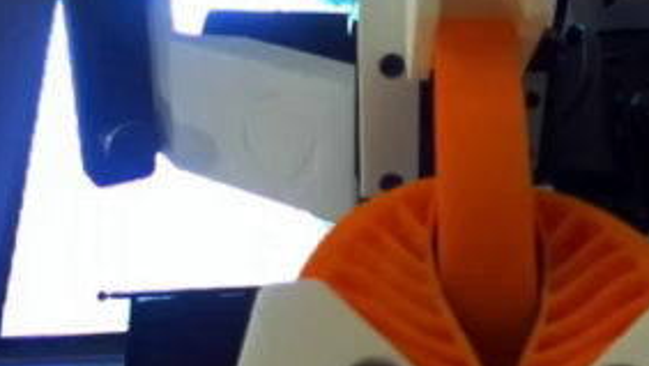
depth of the spot at pixel (54,215)
Answer:
127 inches
What depth would a depth sensor at the camera report for the spot at pixel (514,286)?
Answer:
5 inches
Not the pixel distance, the real one: how far is the spot at pixel (468,231) from the spot at pixel (215,120)?
Answer:
7 inches
Looking from the camera, how much further away is the spot at pixel (217,346) than the spot at pixel (277,134)?
Answer:
69 inches
Please tell me the depth of the spot at pixel (468,231) as seen from the camera.
Answer:
5 inches
From where this photo was taken, how far away is the spot at pixel (215,120)?
Answer:
12 inches
